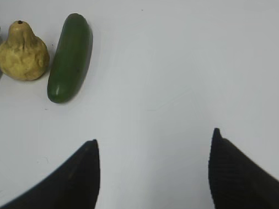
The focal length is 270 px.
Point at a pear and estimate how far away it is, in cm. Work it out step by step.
Location: (22, 53)
Endpoints: (12, 77), (35, 35)
Size in the image = √((35 - 12)² + (77 - 35)²) = 48 px
True size ≈ 7.0 cm
Depth = focal length · true size / size in the image = 270 · 7.0 / 48 = 39.4 cm
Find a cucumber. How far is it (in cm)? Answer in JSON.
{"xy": [70, 58], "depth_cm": 40.1}
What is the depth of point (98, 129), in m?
0.37
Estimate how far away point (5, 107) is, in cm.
40.0
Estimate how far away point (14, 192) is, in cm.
32.8
